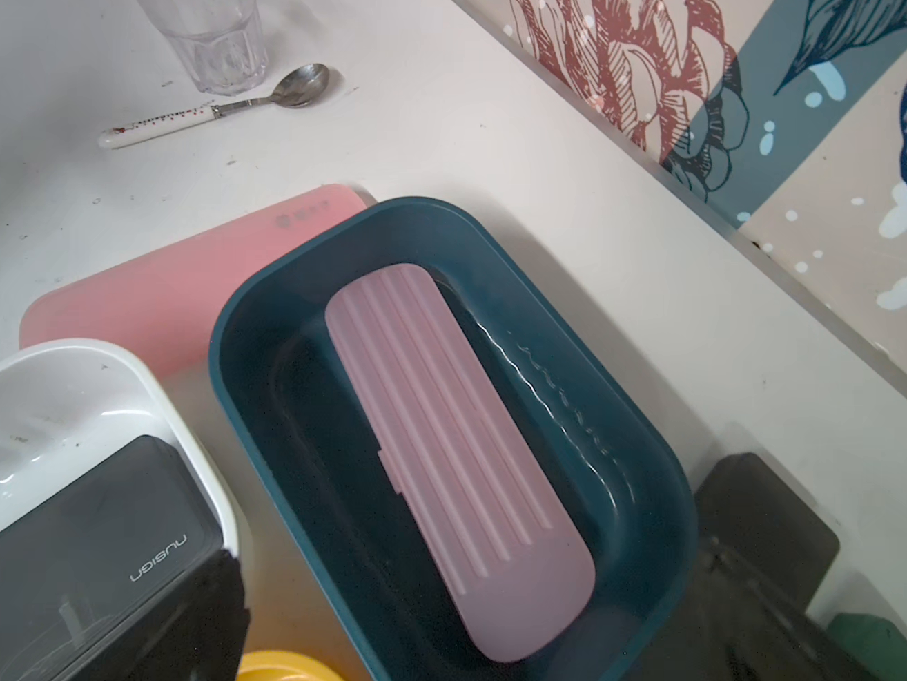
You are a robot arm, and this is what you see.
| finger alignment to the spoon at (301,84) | Left by 144 millimeters and up by 69 millimeters. |
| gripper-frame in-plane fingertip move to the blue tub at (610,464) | Right by 84 millimeters and down by 115 millimeters. |
